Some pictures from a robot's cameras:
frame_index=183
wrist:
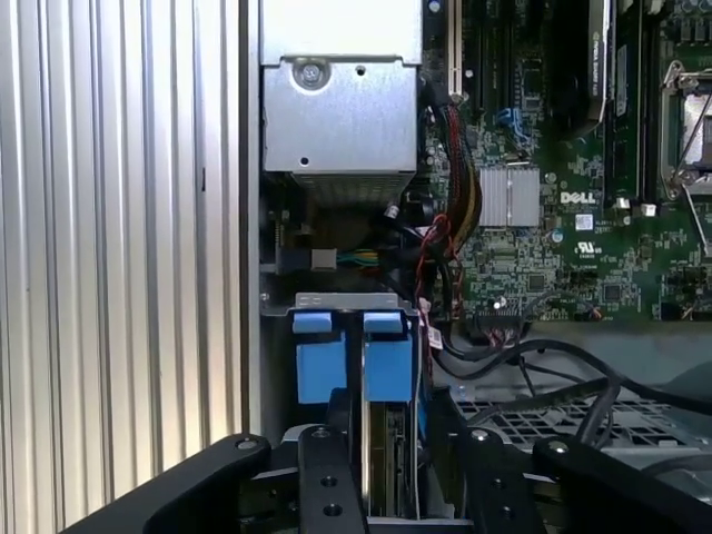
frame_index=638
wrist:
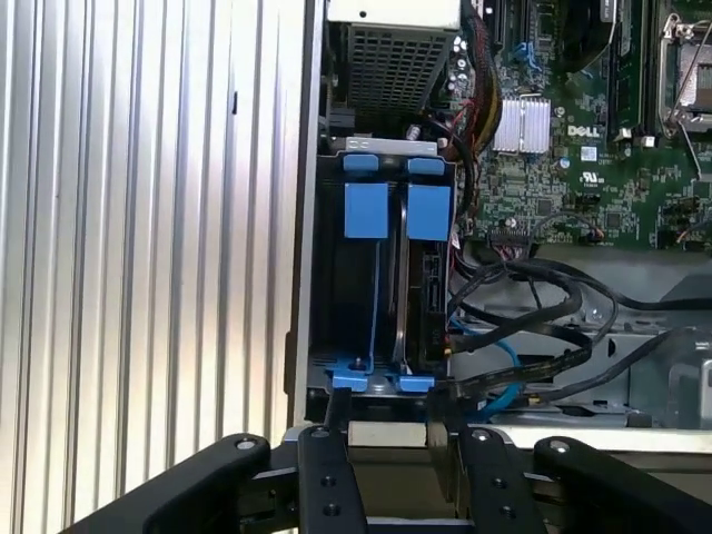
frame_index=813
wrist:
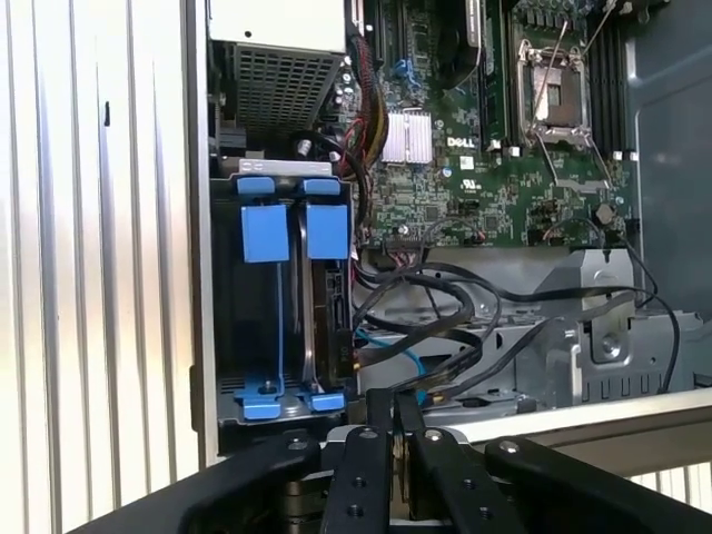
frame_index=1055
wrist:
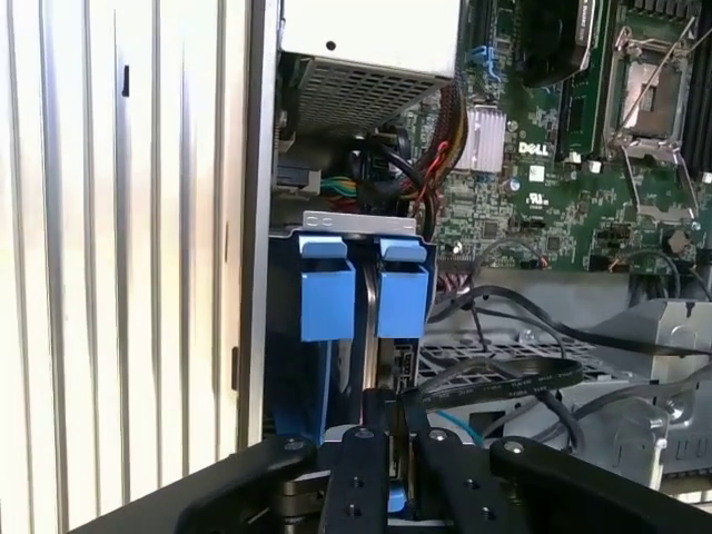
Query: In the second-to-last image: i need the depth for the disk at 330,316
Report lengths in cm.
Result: 21.7
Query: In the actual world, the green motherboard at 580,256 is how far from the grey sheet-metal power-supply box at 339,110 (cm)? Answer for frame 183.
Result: 23.5
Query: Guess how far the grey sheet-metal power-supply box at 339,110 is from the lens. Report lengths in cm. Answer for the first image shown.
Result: 18.0
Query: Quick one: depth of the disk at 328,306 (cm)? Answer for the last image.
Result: 16.4
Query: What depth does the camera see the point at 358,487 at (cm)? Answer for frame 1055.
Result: 8.6
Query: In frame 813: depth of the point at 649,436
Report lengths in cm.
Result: 24.8
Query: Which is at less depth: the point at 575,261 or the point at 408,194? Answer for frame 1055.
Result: point at 408,194
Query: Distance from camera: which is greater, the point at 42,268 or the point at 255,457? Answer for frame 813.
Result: point at 42,268
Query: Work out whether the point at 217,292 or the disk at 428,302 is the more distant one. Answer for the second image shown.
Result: point at 217,292
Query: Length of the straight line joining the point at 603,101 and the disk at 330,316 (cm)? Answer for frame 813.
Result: 37.9
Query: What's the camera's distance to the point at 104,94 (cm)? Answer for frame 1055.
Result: 27.6
